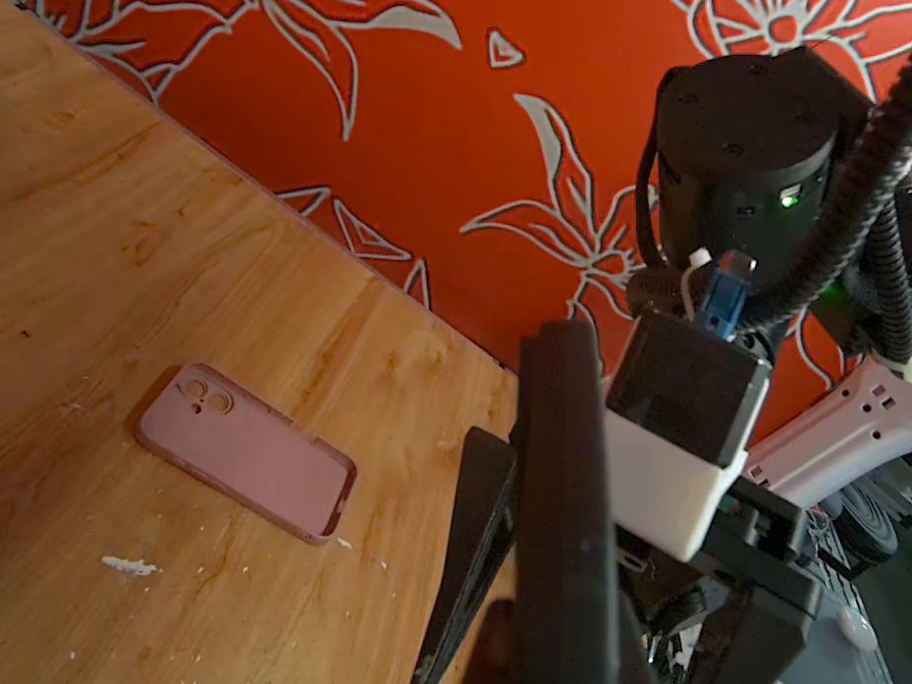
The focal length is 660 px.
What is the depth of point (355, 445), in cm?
54.7
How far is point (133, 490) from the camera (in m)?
0.408
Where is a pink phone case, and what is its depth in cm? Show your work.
Pixel: (204, 426)
Edges: (157, 395), (345, 505)
Size in the image = √((345 - 157)² + (505 - 395)²) = 218 px
Actual size ≈ 15.1 cm
Distance from the camera = focal length · actual size / size in the image = 660 · 15.1 / 218 = 45.7 cm
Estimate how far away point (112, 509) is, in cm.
39.3
